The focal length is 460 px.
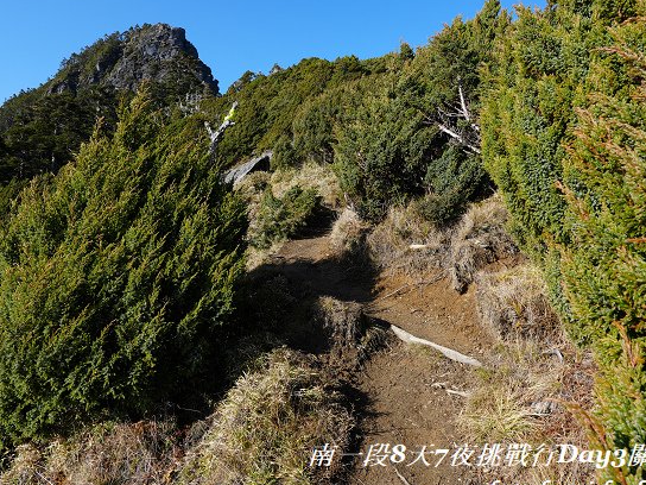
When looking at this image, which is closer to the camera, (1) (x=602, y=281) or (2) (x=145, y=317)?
(1) (x=602, y=281)

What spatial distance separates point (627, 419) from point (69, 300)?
4.75 m

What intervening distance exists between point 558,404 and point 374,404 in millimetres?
1842

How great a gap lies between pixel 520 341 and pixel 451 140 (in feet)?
17.7

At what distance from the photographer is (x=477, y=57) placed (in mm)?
9287

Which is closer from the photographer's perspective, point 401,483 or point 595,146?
point 595,146

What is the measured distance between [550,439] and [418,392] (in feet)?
5.15

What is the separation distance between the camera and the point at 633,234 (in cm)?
311

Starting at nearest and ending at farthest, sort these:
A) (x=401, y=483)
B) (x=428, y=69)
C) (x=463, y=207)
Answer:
(x=401, y=483) → (x=463, y=207) → (x=428, y=69)

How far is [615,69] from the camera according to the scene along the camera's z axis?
421 cm

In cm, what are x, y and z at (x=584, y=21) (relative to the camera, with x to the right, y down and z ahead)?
(284, -240, 492)

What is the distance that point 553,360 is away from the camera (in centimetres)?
499

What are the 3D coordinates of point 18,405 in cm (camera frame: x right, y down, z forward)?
(-306, 163, 457)

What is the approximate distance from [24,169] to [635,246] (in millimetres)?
34548

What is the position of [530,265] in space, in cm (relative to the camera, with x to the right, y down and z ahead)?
(282, 30, 630)

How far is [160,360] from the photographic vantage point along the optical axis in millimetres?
4894

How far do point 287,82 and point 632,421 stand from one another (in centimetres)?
3110

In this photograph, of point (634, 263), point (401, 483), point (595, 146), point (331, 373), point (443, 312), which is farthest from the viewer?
point (443, 312)

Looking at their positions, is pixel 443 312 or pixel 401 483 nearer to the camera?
pixel 401 483

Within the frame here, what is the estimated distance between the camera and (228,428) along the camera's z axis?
4.61 metres

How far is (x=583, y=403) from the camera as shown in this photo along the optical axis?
13.6 feet

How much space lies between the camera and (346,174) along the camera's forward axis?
1082 cm

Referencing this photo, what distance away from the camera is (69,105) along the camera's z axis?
37.3 m
